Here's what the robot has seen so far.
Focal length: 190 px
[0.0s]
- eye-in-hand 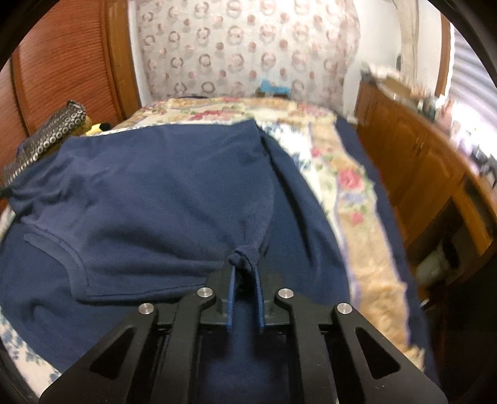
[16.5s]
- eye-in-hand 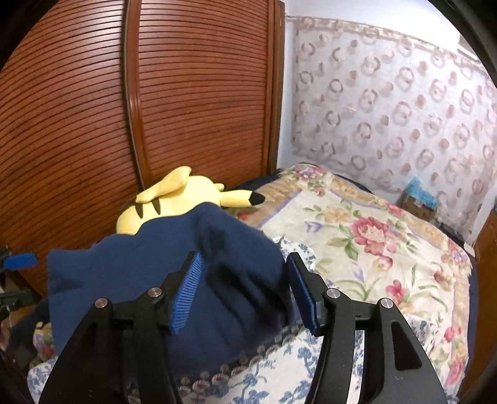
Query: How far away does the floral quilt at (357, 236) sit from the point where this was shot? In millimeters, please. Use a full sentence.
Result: The floral quilt at (357, 236) is at a depth of 732 millimeters.
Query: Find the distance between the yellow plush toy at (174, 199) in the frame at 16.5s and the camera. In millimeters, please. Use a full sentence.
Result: From where the picture was taken, the yellow plush toy at (174, 199) in the frame at 16.5s is about 589 millimeters away.
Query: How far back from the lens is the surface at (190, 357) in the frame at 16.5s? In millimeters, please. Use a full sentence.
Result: Relative to the camera, the surface at (190, 357) in the frame at 16.5s sits at a depth of 108 millimeters.
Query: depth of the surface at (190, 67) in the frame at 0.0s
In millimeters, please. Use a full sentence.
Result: The estimated depth of the surface at (190, 67) in the frame at 0.0s from the camera is 1585 millimeters.
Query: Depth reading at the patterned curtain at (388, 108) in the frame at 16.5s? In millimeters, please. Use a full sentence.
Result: In camera coordinates, the patterned curtain at (388, 108) in the frame at 16.5s has a depth of 1104 millimeters.
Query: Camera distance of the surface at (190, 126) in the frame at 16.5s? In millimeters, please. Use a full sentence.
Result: The picture puts the surface at (190, 126) in the frame at 16.5s at a depth of 666 millimeters.
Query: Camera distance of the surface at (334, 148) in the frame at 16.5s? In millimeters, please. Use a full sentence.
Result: Seen from the camera, the surface at (334, 148) in the frame at 16.5s lies at a depth of 1646 millimeters.
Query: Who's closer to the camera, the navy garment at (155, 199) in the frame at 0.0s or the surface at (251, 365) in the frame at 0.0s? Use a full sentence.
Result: In the depth comparison of the navy garment at (155, 199) in the frame at 0.0s and the surface at (251, 365) in the frame at 0.0s, the closer one is the surface at (251, 365) in the frame at 0.0s.
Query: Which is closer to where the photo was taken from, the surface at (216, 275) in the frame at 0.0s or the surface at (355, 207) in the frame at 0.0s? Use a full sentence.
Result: Looking at the surface at (216, 275) in the frame at 0.0s and the surface at (355, 207) in the frame at 0.0s, the camera sits closer to the surface at (216, 275) in the frame at 0.0s.
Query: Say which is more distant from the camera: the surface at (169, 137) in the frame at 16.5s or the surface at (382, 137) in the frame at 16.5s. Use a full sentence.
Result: Of the surface at (169, 137) in the frame at 16.5s and the surface at (382, 137) in the frame at 16.5s, the camera is farther from the surface at (382, 137) in the frame at 16.5s.
